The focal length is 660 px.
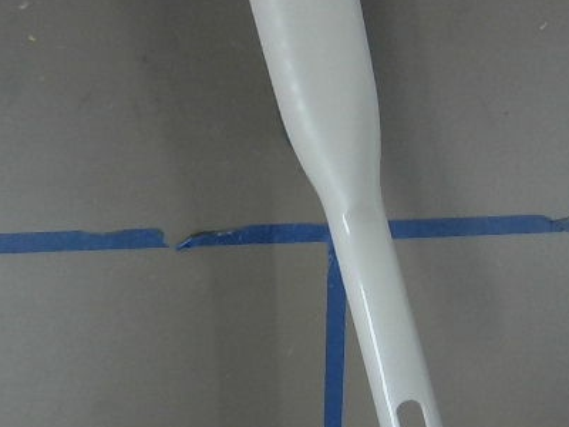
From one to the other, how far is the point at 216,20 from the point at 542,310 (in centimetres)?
21.9

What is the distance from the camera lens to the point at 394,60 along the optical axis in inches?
11.67

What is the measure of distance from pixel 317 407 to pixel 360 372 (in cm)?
3.0

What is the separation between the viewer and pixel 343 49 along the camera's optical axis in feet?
0.801

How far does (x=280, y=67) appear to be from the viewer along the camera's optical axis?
9.65 inches

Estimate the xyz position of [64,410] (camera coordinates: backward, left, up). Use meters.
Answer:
(-0.331, 0.111, -0.100)

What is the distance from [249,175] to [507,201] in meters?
0.126

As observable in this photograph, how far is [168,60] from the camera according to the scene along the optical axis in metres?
0.287

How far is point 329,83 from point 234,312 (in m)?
0.132

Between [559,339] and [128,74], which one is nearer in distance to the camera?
[128,74]

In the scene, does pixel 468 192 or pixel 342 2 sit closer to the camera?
pixel 342 2

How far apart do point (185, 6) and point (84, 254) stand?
12.2cm

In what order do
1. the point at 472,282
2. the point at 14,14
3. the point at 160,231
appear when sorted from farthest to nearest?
the point at 472,282 → the point at 160,231 → the point at 14,14

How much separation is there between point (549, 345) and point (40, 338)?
0.261 metres

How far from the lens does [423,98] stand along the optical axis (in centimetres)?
30.4

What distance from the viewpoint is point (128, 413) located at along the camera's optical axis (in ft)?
1.102

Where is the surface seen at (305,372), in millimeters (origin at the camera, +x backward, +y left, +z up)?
(-340, -11, -82)

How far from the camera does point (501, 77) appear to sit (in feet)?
1.001

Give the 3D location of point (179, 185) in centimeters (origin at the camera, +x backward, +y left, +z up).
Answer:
(-30.4, 4.8, 1.3)

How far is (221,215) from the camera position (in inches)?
12.23

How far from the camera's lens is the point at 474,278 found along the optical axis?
13.16 inches

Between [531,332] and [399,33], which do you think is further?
[531,332]

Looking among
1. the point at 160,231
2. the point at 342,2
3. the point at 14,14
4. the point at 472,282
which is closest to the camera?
the point at 342,2
